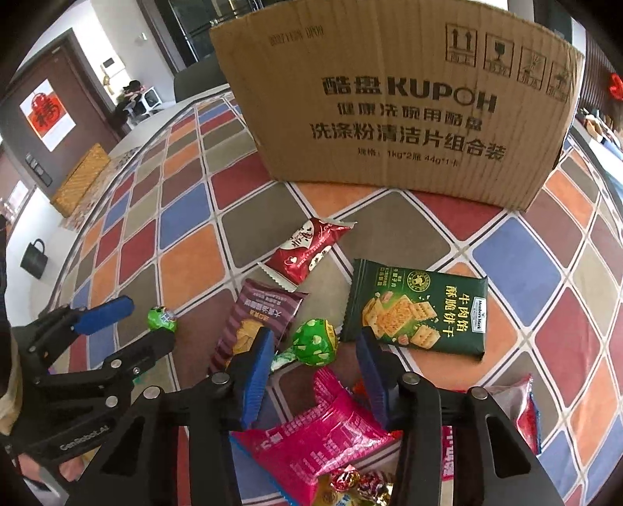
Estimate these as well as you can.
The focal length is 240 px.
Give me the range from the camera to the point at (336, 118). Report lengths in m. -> 0.130
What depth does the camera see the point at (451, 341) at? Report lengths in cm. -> 10.8
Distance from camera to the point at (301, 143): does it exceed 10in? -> No.
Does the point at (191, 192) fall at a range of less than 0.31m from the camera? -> Yes.
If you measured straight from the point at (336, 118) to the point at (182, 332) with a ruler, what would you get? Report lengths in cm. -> 18.5
